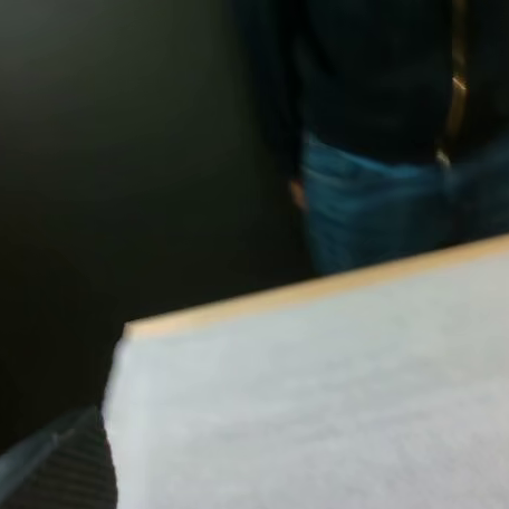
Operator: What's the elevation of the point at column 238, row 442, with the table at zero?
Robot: Its height is 0.0 cm.
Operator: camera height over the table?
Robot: It's 43.6 cm up.
